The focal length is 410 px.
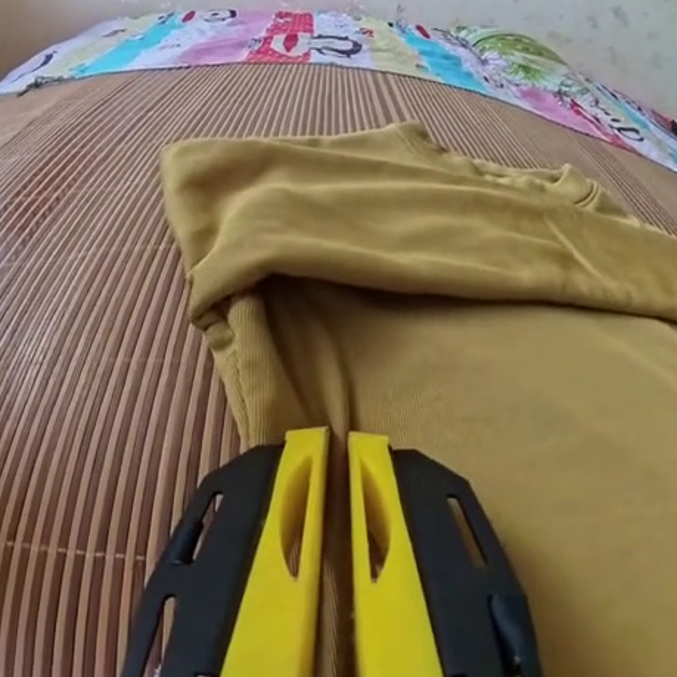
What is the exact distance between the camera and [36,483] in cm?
13.6

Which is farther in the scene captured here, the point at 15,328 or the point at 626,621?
the point at 15,328

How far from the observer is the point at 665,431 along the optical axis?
19.3 cm

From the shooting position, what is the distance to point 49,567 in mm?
115

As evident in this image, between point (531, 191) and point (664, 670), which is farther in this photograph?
point (531, 191)

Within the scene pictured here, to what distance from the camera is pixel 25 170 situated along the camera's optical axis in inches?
12.46

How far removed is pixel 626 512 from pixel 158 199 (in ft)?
1.116

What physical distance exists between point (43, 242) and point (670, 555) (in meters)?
0.411

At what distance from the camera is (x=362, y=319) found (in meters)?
0.208

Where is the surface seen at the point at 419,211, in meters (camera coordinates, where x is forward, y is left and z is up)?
(0.257, -0.050, 0.081)

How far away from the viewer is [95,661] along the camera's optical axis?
0.095 m

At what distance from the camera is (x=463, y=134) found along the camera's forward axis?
0.438 meters

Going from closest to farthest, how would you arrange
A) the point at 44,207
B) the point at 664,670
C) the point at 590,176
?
the point at 664,670
the point at 44,207
the point at 590,176

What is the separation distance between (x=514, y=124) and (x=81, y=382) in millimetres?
592

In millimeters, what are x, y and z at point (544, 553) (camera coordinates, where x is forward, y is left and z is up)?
(140, -86, -84)

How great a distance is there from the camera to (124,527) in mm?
130

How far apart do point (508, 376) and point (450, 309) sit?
0.160ft

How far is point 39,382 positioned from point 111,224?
12.8 centimetres

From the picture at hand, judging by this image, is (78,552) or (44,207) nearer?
(78,552)

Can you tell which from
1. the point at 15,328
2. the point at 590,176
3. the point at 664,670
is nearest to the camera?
the point at 664,670

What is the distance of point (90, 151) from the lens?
340 mm

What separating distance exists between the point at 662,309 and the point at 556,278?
0.362 feet

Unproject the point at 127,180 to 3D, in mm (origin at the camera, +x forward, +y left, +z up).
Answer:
(297, 161, 130)
